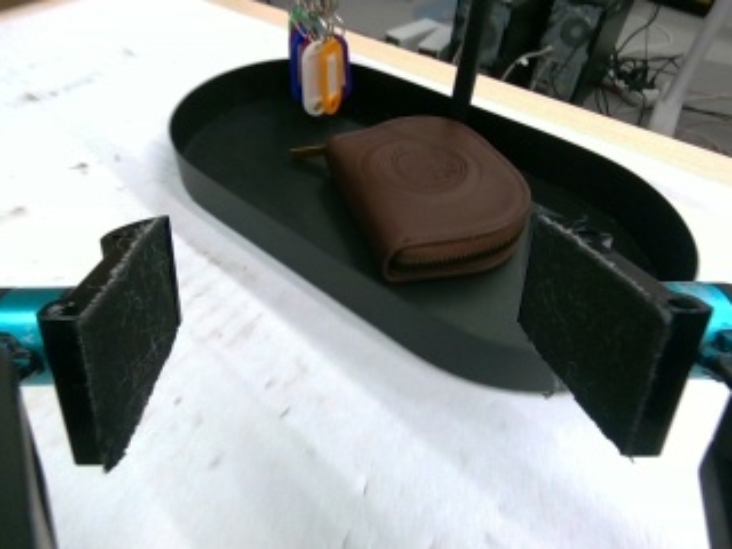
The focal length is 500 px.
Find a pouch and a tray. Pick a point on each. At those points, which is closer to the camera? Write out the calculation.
Pouch: pixel (431, 195), depth ≈ 24.6 cm
Tray: pixel (463, 332), depth ≈ 18.9 cm
Depths: 18.9 < 24.6
Closer: tray
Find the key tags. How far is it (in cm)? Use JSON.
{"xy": [316, 72], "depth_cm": 31.5}
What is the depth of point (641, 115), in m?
1.511
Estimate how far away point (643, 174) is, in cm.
30.2
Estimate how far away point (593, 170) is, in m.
0.266
